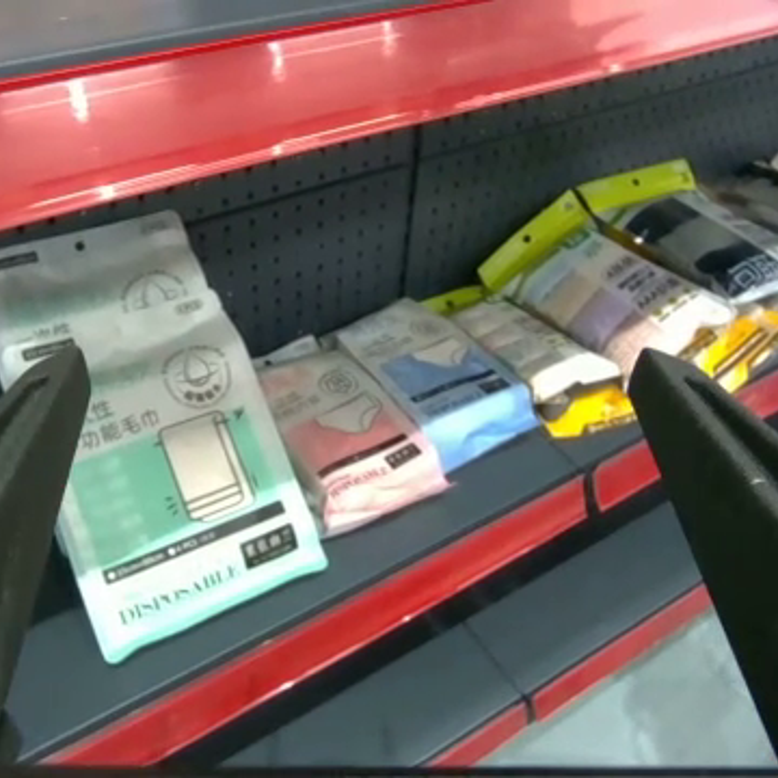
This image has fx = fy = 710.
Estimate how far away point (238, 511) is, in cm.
53.8
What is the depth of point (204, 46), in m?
0.231
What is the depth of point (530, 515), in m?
0.624
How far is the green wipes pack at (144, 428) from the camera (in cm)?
55.5
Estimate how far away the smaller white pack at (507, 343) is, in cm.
74.5
